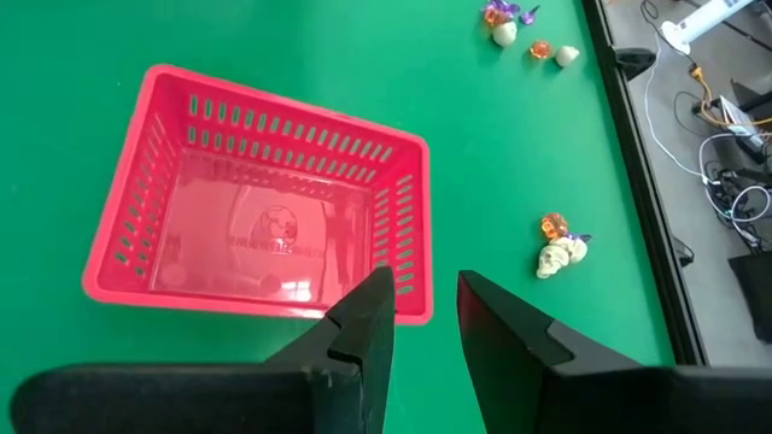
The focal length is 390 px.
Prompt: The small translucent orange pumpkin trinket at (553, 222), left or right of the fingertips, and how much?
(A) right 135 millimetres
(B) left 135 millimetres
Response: A

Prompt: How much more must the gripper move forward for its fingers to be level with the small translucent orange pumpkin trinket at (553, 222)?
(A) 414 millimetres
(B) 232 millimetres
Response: B

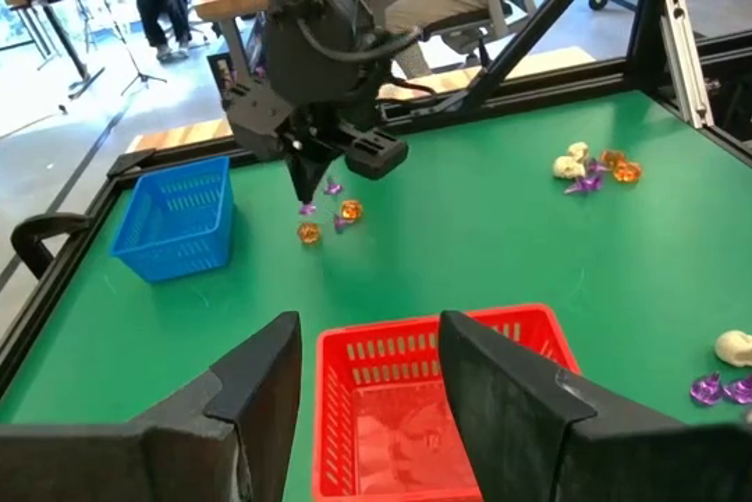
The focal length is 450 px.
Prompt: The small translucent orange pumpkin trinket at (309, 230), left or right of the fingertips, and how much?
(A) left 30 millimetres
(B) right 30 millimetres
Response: A

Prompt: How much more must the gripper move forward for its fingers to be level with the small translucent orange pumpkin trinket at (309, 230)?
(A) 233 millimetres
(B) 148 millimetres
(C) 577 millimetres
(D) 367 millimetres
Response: D

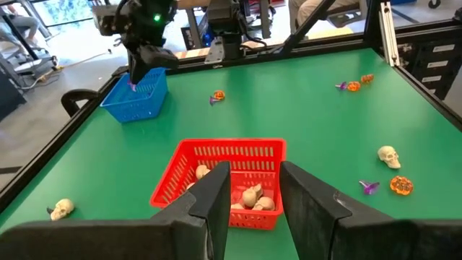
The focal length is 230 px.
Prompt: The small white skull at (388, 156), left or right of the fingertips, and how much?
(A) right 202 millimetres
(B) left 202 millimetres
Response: A

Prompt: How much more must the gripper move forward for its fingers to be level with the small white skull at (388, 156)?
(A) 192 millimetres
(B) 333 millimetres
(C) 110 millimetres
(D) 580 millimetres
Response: A

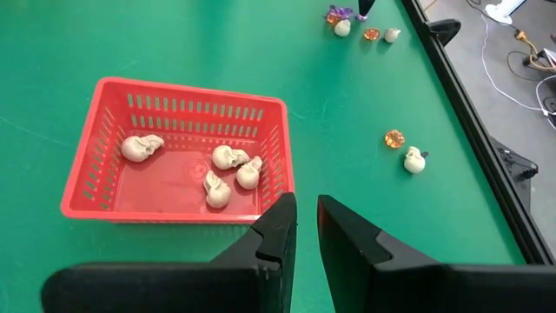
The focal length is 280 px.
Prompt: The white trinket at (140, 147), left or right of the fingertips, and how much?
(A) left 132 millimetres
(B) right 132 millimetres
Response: A

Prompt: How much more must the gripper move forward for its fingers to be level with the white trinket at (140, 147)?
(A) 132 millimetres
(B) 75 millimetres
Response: A

